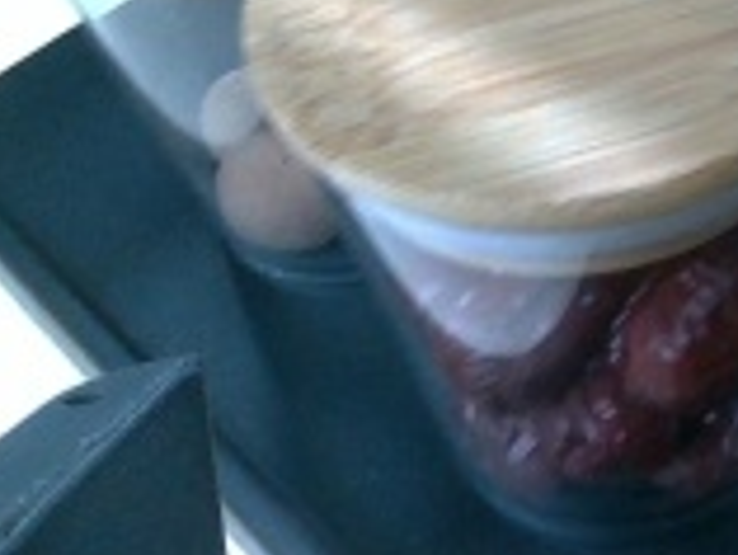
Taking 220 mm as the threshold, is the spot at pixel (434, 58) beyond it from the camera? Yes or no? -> no
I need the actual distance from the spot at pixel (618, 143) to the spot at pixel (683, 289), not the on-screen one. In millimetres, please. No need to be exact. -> 36 mm
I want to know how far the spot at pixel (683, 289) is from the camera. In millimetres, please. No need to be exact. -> 118 mm
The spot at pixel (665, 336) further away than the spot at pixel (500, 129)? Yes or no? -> yes
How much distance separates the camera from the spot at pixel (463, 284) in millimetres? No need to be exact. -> 110 mm
